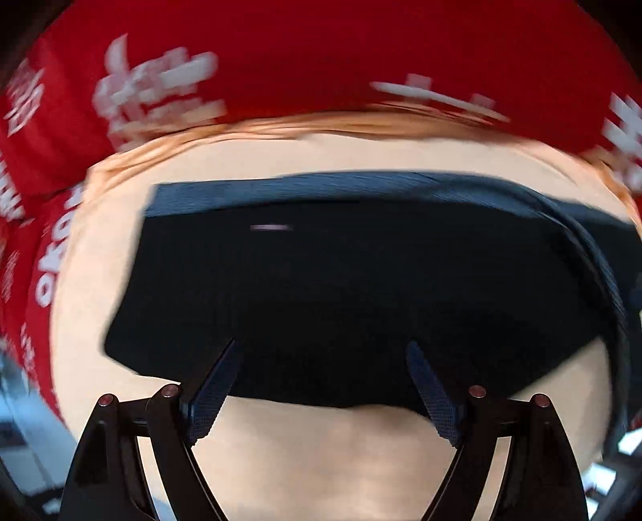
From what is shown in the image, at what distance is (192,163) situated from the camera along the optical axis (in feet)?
0.857

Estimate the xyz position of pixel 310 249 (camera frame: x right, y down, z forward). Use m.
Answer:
(-0.011, -0.018, 0.200)

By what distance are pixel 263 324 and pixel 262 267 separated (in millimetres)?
45

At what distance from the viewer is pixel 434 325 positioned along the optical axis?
0.559 ft

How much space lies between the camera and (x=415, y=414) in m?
0.162

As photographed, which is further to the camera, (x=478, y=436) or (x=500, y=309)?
(x=500, y=309)

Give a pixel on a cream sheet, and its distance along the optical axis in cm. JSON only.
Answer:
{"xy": [321, 461], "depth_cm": 15.5}

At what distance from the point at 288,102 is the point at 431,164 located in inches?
6.59

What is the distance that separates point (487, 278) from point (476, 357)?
2.61 inches

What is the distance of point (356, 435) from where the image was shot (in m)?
0.163

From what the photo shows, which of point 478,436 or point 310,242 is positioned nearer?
point 478,436

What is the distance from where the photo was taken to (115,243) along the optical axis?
23.2cm

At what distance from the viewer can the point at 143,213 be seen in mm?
241

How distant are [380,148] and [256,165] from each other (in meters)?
0.139

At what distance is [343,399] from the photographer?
163 millimetres

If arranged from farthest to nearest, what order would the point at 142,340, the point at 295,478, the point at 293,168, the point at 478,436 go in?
the point at 293,168, the point at 142,340, the point at 295,478, the point at 478,436

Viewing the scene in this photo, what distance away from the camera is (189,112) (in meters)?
0.213

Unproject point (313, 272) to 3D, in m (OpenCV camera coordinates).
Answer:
(-0.008, 0.001, 0.192)
